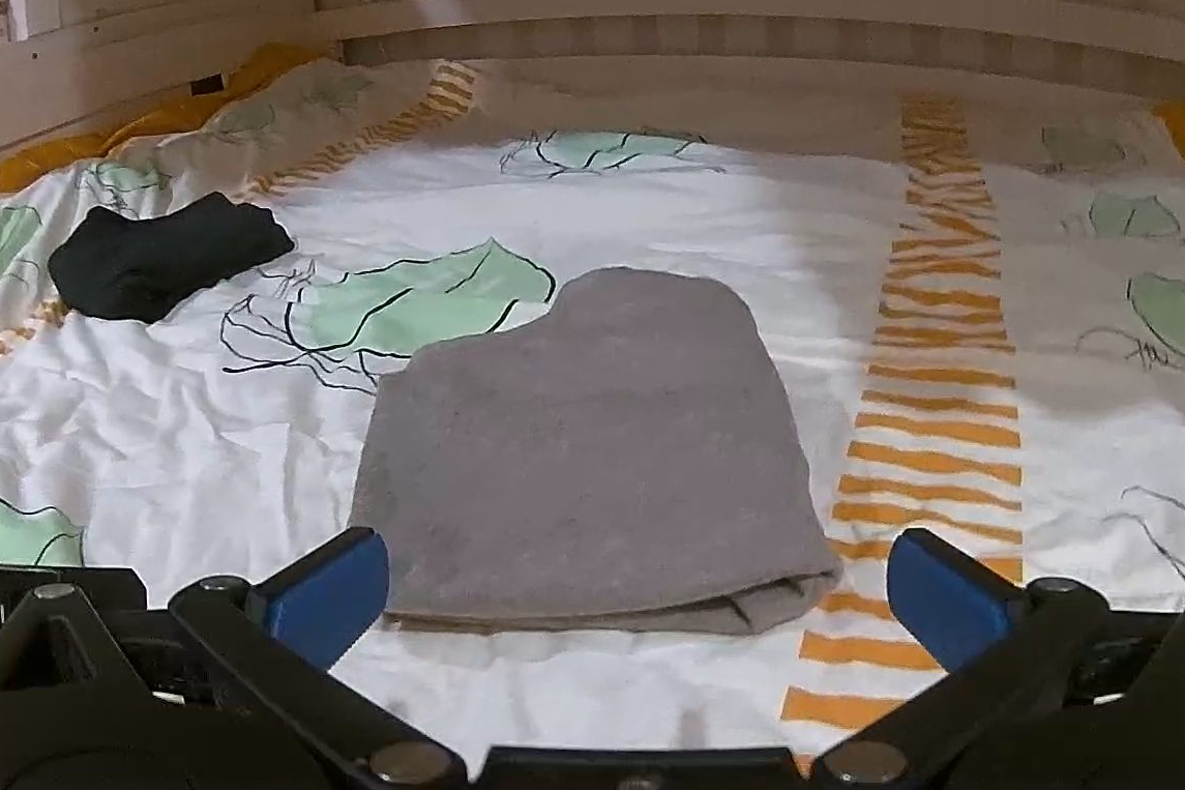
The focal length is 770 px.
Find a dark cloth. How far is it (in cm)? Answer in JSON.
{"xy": [118, 265], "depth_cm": 64.9}
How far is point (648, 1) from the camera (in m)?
1.242
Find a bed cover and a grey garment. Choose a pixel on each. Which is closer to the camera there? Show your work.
Bed cover: at (1056, 345), depth ≈ 49.1 cm
Grey garment: at (601, 462), depth ≈ 33.3 cm
Depths: 33.3 < 49.1
Answer: grey garment
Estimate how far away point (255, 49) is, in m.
1.364
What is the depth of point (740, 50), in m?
1.248
